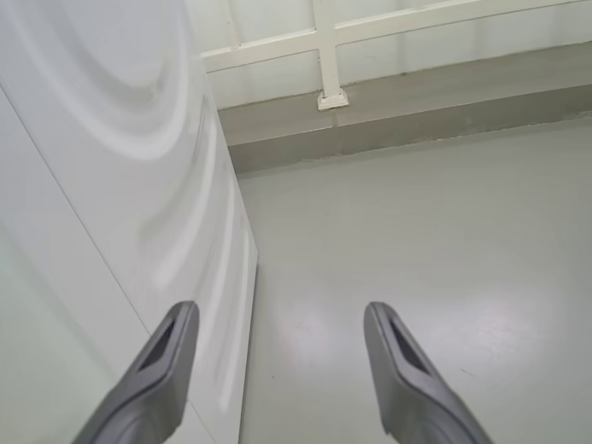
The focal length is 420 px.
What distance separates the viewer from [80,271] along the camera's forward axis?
0.733 feet

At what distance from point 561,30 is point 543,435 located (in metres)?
0.973

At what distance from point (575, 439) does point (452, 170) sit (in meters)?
0.536

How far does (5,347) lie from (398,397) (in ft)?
0.764

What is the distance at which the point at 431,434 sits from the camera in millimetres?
67

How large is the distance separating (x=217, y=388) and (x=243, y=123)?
28.67 inches

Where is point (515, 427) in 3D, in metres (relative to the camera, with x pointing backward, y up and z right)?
(-0.443, -0.219, 0.233)

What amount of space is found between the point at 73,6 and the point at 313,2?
71.6 centimetres

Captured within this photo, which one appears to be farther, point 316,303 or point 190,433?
point 316,303

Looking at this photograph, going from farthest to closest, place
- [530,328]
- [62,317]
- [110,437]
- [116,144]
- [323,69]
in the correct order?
[323,69]
[530,328]
[116,144]
[62,317]
[110,437]

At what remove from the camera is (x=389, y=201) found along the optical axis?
807 millimetres

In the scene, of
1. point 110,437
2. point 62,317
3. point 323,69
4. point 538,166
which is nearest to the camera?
point 110,437

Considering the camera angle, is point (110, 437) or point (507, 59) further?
point (507, 59)

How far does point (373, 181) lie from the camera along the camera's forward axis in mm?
868

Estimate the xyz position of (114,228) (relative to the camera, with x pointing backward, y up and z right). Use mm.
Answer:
(-267, -4, -119)

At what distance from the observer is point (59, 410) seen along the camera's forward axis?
0.847 ft

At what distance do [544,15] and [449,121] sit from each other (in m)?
0.372

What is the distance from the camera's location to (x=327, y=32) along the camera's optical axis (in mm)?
902

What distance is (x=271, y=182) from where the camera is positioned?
94.1cm

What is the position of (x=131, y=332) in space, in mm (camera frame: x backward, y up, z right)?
(-267, -74, -109)

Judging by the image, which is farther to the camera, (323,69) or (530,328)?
(323,69)

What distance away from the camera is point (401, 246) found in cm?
70.5

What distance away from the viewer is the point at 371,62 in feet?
3.506
